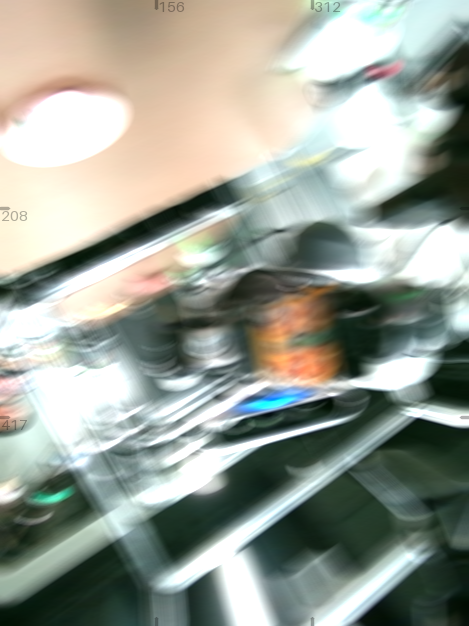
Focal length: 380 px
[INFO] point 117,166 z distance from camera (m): 0.899
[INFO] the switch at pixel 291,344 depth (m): 0.129
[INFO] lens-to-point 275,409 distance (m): 0.267
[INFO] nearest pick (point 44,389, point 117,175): point 117,175
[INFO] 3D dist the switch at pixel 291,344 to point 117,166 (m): 0.900
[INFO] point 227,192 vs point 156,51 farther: point 227,192
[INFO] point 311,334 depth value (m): 0.126
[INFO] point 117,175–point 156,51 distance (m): 0.391
